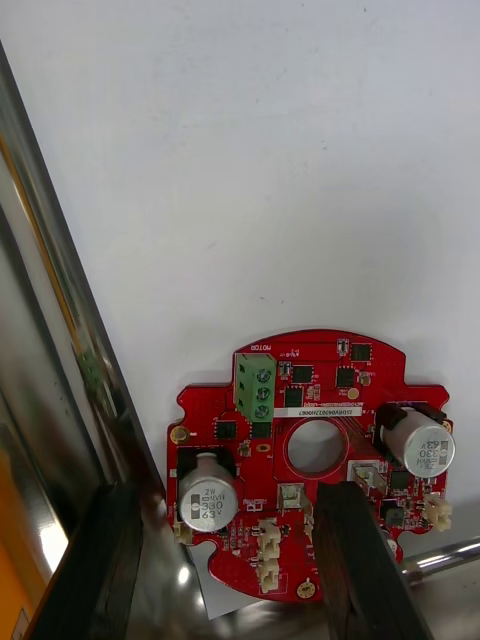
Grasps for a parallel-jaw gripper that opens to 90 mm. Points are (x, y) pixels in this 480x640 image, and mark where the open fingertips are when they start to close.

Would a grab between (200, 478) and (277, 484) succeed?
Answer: No

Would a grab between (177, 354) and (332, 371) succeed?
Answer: Yes

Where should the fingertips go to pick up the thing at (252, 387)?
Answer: [[198, 382], [308, 389]]

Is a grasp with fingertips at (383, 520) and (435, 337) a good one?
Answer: Yes

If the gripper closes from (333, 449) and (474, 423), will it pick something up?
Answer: Yes

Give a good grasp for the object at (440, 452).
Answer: [[366, 479], [444, 384]]

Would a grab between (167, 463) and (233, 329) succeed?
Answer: No

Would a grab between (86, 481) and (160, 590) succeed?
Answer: No

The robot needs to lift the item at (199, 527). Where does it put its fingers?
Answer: [[139, 487], [271, 471]]

